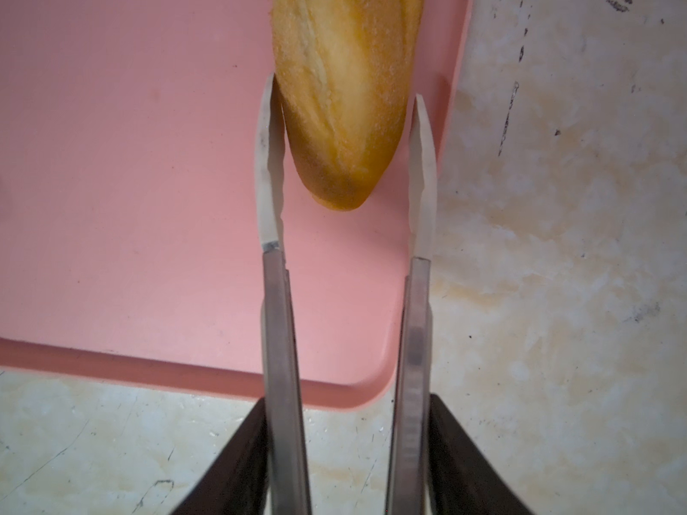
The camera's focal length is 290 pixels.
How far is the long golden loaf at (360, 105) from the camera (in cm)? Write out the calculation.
Real size: about 4.7 cm
Opposite edges: (280, 105), (407, 105)
Size in pixels = 407 - 280 = 127 px
Depth = focal length * real size / size in pixels = 290 * 4.7 / 127 = 10.7 cm
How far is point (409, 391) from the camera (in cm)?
7.5
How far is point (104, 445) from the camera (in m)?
0.185
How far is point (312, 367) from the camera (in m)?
0.187
